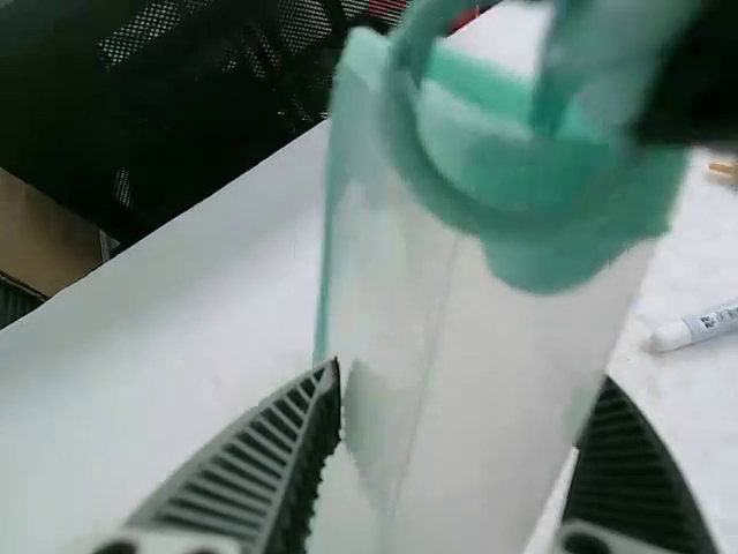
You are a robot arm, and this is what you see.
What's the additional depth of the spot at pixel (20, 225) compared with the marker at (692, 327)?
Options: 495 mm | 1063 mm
1063 mm
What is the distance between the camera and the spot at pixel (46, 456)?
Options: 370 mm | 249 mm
370 mm
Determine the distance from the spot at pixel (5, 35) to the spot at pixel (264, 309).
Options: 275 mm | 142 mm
275 mm
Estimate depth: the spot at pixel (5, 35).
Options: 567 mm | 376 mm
376 mm
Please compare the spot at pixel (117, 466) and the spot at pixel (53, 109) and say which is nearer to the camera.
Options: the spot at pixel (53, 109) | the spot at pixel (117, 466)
the spot at pixel (117, 466)
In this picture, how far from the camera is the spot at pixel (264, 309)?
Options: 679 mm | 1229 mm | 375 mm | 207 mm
375 mm
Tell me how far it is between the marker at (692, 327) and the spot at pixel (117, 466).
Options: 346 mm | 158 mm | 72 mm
346 mm
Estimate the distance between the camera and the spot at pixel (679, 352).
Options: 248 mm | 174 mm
248 mm
